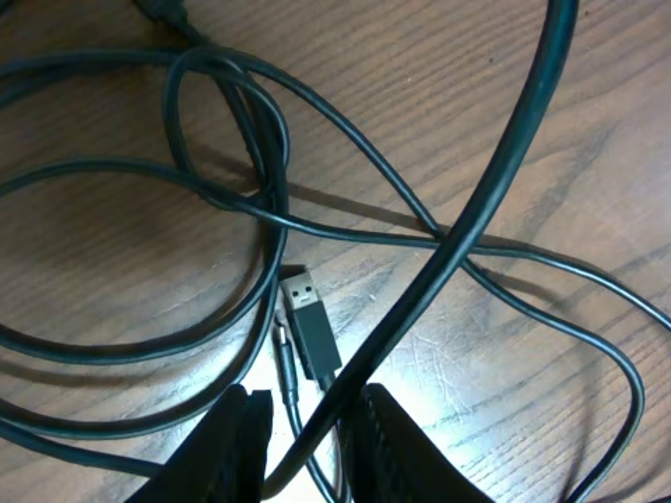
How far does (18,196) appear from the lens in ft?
0.499

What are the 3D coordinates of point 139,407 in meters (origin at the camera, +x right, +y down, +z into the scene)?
(-0.075, 0.060, 0.168)

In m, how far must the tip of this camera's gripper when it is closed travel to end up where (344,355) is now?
0.093

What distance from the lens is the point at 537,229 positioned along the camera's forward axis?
203mm

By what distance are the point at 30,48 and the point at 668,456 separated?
1.077 feet

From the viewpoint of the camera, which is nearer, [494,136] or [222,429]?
[222,429]

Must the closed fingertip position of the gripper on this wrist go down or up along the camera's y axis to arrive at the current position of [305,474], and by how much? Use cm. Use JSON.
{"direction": "down", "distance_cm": 5.8}

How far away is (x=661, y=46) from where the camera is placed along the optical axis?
0.210 metres

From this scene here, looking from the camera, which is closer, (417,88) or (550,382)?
(417,88)

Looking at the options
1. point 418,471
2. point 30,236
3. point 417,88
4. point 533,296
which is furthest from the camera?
point 533,296

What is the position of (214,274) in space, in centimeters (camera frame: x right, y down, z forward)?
(-4.6, 0.9, 17.1)

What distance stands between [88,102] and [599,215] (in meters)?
0.216

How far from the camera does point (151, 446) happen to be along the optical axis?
17.0 centimetres

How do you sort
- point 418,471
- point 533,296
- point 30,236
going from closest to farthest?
point 418,471
point 30,236
point 533,296

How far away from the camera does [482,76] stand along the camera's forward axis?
19.0 cm

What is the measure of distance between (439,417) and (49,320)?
161mm

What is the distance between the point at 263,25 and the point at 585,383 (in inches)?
8.21

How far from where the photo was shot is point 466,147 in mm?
192

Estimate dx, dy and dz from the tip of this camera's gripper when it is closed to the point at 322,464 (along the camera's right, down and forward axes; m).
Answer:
(0.002, 0.054, 0.092)

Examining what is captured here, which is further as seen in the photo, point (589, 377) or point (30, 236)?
point (589, 377)

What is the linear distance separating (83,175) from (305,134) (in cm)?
8.3

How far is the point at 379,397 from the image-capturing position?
0.088m

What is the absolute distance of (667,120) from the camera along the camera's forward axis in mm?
214

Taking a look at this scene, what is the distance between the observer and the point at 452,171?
0.627ft

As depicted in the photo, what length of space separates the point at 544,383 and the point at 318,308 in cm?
11.2

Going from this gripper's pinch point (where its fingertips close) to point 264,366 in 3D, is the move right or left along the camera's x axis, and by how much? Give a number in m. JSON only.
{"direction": "left", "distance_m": 0.021}

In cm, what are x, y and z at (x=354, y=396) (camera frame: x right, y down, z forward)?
(0.4, 3.1, 9.6)
